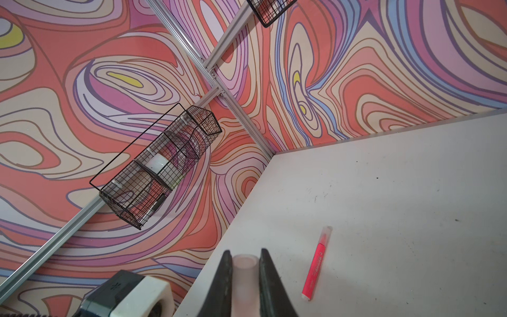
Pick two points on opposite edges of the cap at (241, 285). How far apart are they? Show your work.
Real size ~ 1.1 cm
Edge pixels: (231, 285), (258, 285)
Size in pixels = 258 - 231 = 27 px
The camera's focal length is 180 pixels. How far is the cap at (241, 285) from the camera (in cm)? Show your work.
Distance from the camera = focal length * real size / size in pixels = 180 * 1.1 / 27 = 7.3 cm
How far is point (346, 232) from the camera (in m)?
0.363
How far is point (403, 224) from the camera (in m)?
0.307
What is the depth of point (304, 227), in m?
0.438
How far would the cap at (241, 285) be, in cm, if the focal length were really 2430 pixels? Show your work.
Distance from the camera = focal length * real size / size in pixels = 2430 * 1.1 / 27 = 99.0 cm
